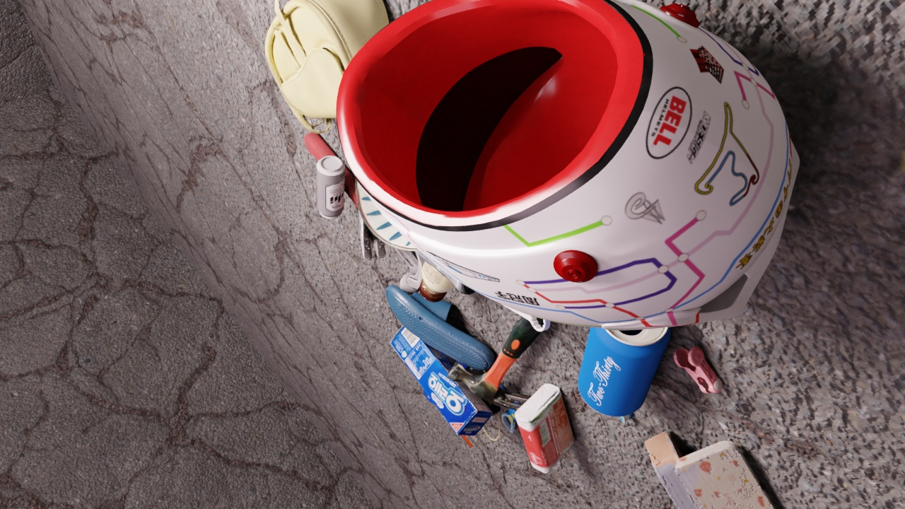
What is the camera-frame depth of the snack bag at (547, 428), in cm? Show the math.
Edges: (533, 393), (553, 465)
Physical span across the line of sight ≈ 11.0 cm
Span in the image = √((553 - 533)² + (465 - 393)²) = 75 px
Focal length ≈ 650 px
Distance from the camera = focal length × physical span / span in the image = 650 × 11.0 / 75 = 95.3 cm
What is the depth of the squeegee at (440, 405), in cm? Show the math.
Edges: (420, 376), (473, 444)
Physical span across the line of sight ≈ 16.1 cm
Span in the image = √((473 - 420)² + (444 - 376)²) = 86 px
Distance from the camera = focal length × physical span / span in the image = 650 × 16.1 / 86 = 121.7 cm
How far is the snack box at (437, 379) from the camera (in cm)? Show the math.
Edges: (399, 329), (479, 431)
Physical span across the line of sight ≈ 22.3 cm
Span in the image = √((479 - 399)² + (431 - 329)²) = 130 px
Distance from the camera = focal length × physical span / span in the image = 650 × 22.3 / 130 = 111.5 cm
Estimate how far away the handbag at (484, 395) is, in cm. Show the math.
Edges: (462, 377), (497, 412)
Physical span across the line of sight ≈ 8.8 cm
Span in the image = √((497 - 462)² + (412 - 377)²) = 49 px
Distance from the camera = focal length × physical span / span in the image = 650 × 8.8 / 49 = 116.7 cm
